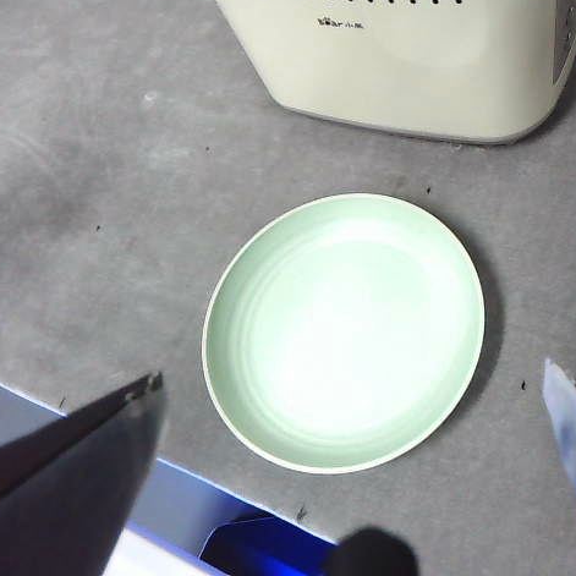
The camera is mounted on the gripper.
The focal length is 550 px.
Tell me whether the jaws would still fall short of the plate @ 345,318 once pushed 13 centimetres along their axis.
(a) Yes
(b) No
(a)
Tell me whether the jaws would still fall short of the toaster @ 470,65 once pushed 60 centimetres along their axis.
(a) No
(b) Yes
(a)
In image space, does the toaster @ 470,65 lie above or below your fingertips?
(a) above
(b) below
(a)
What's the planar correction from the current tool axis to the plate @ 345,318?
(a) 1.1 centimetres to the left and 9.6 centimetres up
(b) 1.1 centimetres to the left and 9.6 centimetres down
(b)
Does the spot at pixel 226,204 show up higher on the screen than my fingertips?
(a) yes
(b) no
(a)
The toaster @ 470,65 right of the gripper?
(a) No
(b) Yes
(b)
